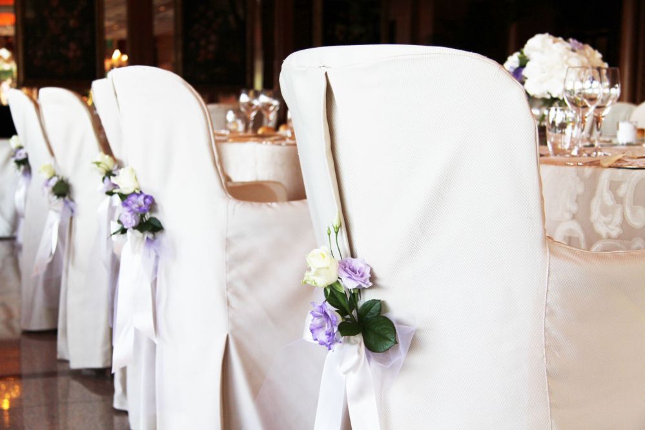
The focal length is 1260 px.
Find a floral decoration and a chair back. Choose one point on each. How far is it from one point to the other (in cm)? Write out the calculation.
Floral decoration: at (345, 299), depth ≈ 227.8 cm
Chair back: at (435, 218), depth ≈ 219.3 cm
Offset across the image ≈ 21.4 cm
Depth offset = 227.8 − 219.3 = 8.5 cm
Distance = √(offset across the image² + depth offset²) = √(21.4² + 8.5²) = 23.0 cm
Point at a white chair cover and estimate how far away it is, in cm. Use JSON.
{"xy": [209, 260], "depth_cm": 297.4}
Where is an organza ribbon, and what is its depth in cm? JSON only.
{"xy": [135, 296], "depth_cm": 315.3}
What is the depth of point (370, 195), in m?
2.240
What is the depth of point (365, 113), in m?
2.201
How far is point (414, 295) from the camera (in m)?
2.229
